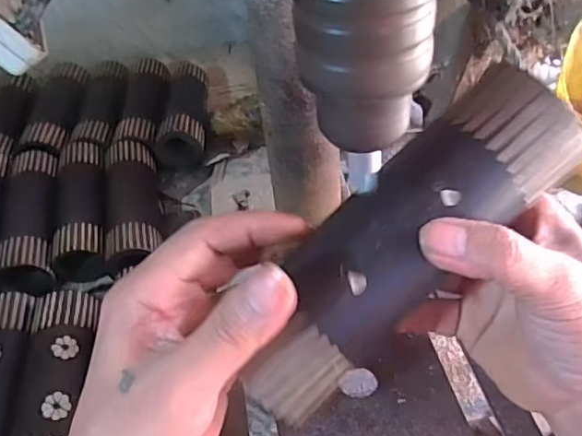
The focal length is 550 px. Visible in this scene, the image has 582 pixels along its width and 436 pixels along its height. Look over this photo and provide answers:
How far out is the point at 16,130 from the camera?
0.681 metres

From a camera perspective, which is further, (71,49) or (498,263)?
(71,49)

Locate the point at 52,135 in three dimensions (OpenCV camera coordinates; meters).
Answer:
(-0.291, -0.101, 0.677)

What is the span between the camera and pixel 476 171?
0.229 meters

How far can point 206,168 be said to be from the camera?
0.674 m

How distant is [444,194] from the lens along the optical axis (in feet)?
0.744

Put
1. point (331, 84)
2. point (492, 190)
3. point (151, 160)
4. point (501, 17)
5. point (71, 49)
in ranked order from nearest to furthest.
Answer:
point (331, 84) < point (492, 190) < point (501, 17) < point (151, 160) < point (71, 49)

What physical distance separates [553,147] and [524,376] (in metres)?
0.110

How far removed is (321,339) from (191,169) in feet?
1.578

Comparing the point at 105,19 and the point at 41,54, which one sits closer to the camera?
the point at 41,54

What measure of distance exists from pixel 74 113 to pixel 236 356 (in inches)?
23.14

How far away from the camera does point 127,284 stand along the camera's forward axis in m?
0.238

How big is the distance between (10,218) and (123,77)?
26.4 cm

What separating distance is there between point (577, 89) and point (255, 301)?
422 mm

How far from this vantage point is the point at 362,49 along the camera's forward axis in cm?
15.5

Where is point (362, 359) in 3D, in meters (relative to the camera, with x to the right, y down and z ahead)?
(0.031, 0.062, 0.240)

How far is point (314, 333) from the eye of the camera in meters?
0.226

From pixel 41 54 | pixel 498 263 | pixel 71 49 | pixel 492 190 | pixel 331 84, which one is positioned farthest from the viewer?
pixel 71 49

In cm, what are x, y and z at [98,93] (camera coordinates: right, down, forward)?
(-25.5, -16.5, 73.2)

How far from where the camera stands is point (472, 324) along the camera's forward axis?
281 mm

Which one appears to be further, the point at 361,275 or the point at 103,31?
the point at 103,31

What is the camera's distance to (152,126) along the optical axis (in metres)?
0.685
